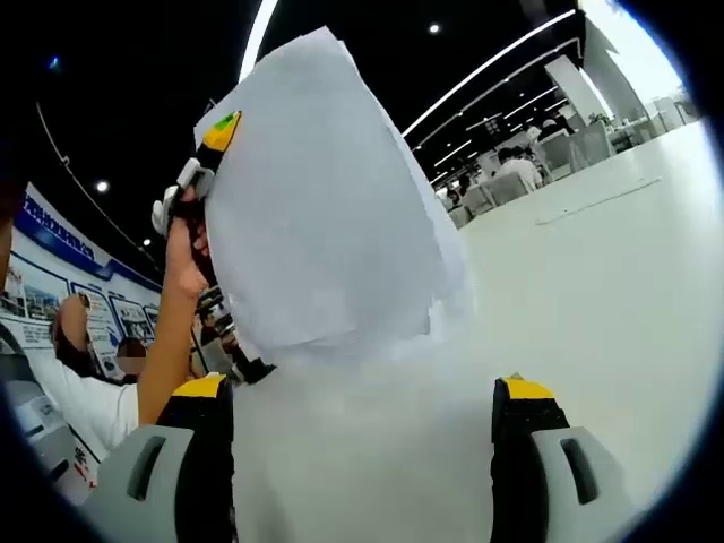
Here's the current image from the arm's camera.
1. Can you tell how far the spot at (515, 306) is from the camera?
The depth is 19.4 centimetres.
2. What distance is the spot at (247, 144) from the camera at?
It's about 18.2 centimetres away.
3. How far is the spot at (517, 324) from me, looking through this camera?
I'd say 16.7 centimetres.
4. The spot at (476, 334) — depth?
It's about 19.5 centimetres away.
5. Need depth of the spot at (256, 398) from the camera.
Somewhere near 33.1 centimetres.
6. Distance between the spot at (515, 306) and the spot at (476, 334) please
I get 4.9 centimetres.
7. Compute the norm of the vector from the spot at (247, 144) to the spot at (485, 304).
Approximately 29.8 centimetres.
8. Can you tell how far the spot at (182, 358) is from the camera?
Roughly 23.4 centimetres from the viewpoint.
